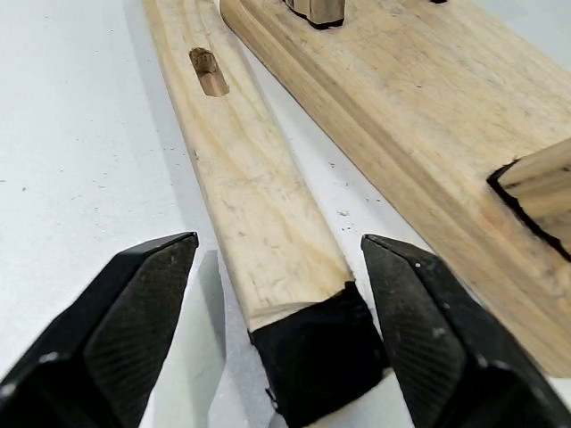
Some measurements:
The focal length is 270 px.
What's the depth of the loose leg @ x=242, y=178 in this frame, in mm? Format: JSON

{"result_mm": 105}

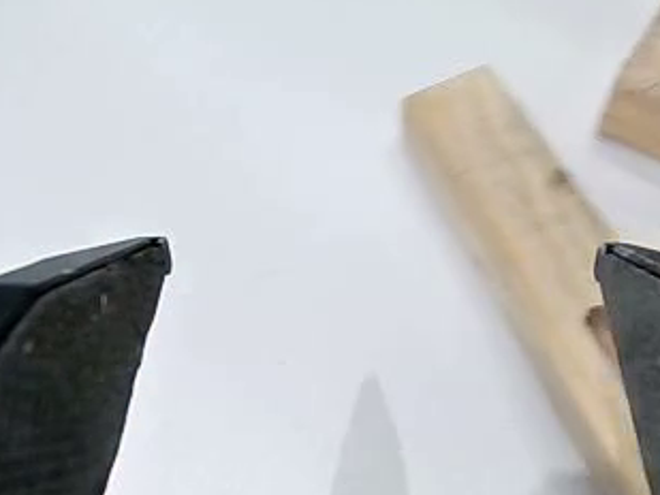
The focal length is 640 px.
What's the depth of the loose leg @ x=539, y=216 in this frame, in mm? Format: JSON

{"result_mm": 185}

